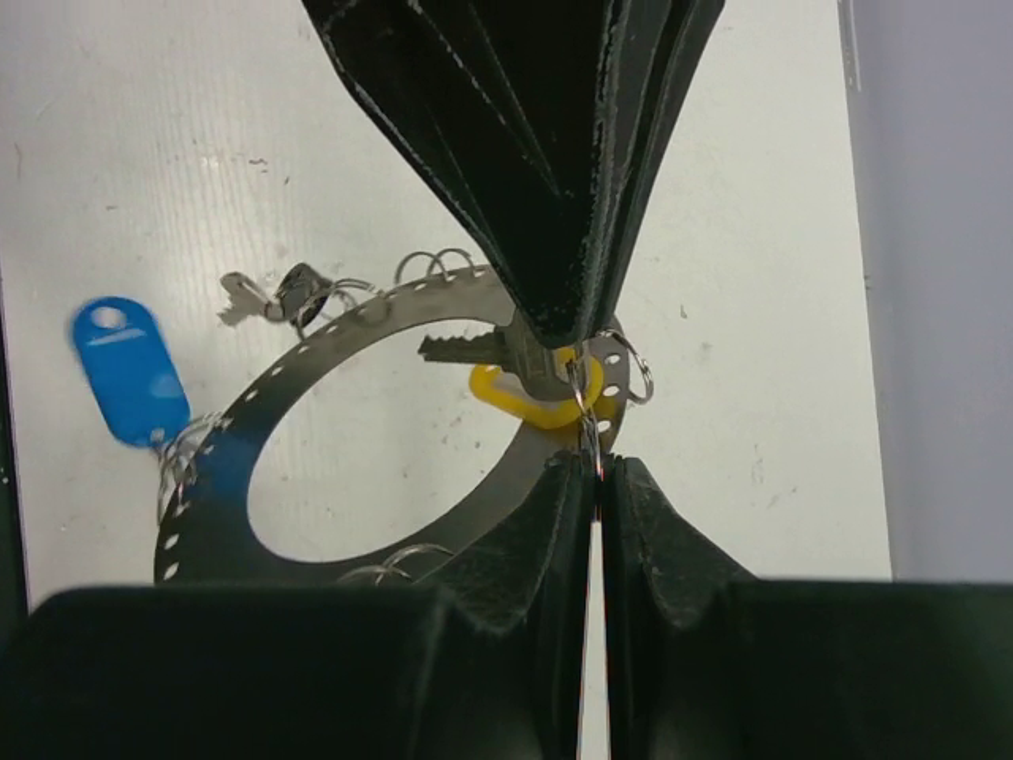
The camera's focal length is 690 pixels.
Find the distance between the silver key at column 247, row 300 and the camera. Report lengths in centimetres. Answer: About 35.7 centimetres from the camera.
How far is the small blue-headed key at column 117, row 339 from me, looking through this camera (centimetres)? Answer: About 31.9 centimetres.
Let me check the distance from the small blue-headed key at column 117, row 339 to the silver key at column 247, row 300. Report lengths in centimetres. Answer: It's about 6.1 centimetres.
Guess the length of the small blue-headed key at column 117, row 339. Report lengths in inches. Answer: It's 2.9 inches long.
